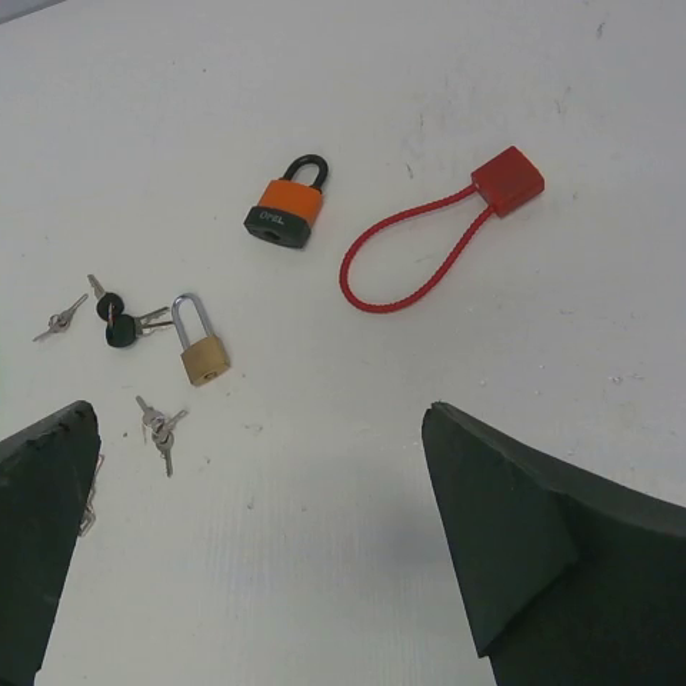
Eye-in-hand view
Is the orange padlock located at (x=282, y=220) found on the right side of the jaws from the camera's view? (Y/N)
Y
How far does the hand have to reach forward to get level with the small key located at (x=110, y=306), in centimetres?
22.0 centimetres forward.
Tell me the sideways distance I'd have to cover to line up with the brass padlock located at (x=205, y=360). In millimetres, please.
Maybe 42 millimetres left.
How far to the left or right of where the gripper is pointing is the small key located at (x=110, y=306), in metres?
Approximately 0.121 metres left.
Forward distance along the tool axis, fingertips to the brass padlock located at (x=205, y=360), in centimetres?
Approx. 15.7 centimetres.
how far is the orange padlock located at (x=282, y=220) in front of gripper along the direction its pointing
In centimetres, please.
About 22.7 centimetres along the axis.
